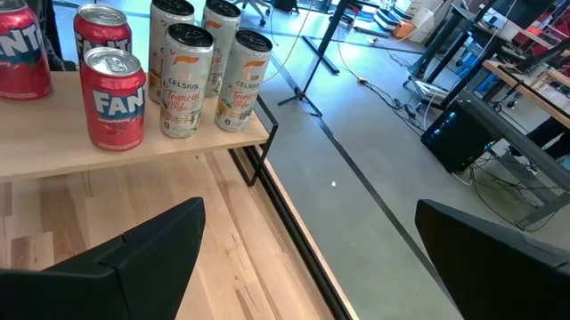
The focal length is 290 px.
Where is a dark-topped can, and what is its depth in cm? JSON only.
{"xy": [250, 52], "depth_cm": 38.9}
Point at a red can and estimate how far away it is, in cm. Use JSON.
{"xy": [101, 28], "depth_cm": 35.8}
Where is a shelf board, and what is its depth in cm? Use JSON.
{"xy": [48, 149], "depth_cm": 35.1}
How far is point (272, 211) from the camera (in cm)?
59.4
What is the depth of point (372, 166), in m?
2.31
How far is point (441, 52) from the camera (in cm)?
416.1
